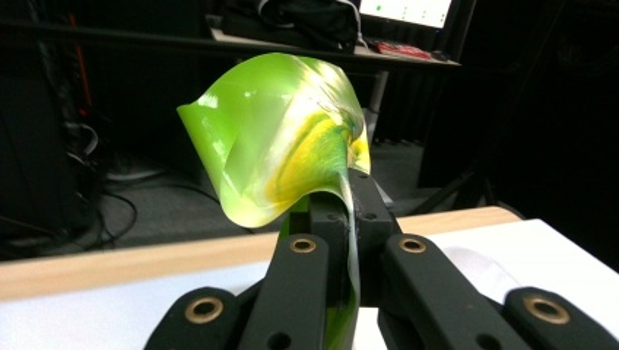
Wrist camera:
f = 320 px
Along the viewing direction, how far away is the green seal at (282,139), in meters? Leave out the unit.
0.096

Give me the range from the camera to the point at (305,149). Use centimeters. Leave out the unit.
9.6

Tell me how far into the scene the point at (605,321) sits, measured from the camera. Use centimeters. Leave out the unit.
33.8

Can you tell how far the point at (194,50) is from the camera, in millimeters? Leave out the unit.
844

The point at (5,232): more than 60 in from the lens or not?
no

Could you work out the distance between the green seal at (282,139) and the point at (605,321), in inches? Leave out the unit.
17.3

